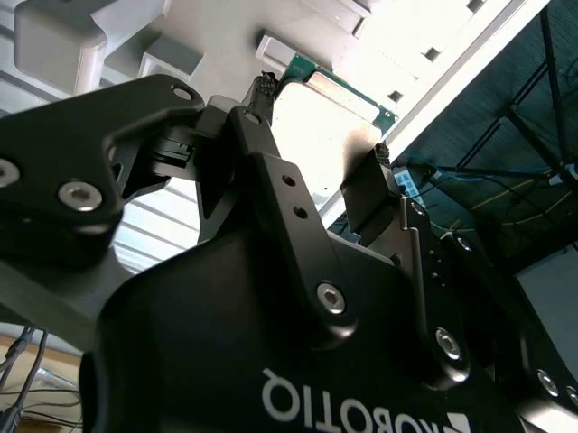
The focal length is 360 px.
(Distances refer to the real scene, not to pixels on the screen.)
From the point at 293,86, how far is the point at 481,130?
1138 mm

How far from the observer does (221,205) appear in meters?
0.108

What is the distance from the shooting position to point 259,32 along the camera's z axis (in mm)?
259

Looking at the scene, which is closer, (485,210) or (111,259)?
(111,259)

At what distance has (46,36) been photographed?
13.4cm

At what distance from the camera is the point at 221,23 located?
0.839 ft

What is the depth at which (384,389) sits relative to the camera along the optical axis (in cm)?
7.0

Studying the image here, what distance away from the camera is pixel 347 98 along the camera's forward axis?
147 millimetres

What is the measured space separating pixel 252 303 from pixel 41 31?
0.450 feet

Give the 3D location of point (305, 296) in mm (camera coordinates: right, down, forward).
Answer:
(3, 15, 67)

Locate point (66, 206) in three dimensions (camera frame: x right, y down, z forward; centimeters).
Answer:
(-3.8, -0.2, 6.2)

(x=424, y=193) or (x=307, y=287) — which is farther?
(x=424, y=193)

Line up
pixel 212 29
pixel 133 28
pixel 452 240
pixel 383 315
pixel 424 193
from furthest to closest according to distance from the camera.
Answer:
pixel 424 193 → pixel 212 29 → pixel 133 28 → pixel 452 240 → pixel 383 315

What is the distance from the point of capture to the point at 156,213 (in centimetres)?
39.4

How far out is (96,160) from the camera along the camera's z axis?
0.072 meters

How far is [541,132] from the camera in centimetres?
107.5

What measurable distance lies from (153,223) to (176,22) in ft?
0.726

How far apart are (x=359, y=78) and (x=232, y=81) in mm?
101

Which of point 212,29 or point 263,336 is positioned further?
point 212,29

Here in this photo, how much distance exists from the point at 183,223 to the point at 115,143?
334 mm

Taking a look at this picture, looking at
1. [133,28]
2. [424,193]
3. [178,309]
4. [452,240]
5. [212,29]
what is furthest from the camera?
[424,193]

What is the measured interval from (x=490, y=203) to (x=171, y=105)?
1.404 metres

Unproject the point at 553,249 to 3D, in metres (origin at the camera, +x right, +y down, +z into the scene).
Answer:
(0.785, 0.101, 1.043)
